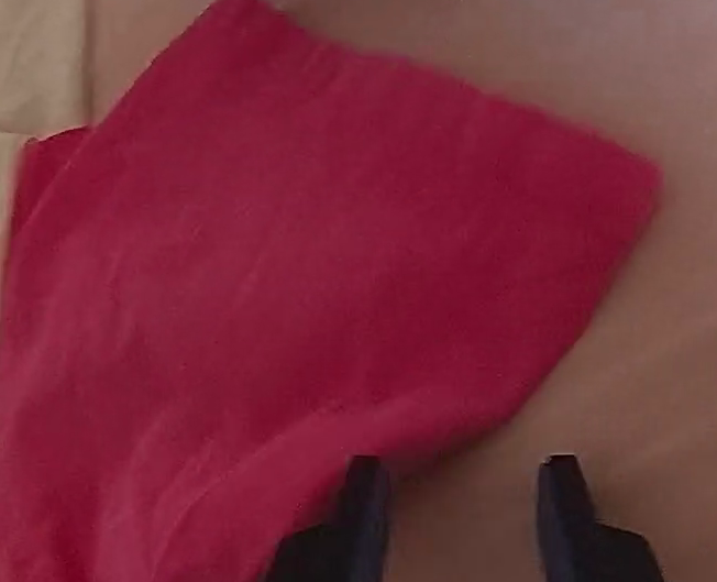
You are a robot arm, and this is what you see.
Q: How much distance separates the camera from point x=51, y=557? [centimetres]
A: 18.1 centimetres
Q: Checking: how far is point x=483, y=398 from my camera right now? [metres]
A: 0.133 metres
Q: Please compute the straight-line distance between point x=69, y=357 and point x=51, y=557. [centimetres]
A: 6.2 centimetres
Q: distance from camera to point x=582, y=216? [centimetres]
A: 13.3 centimetres
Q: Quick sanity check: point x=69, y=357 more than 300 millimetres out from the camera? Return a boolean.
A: false
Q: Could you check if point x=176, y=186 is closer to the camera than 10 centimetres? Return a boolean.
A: false
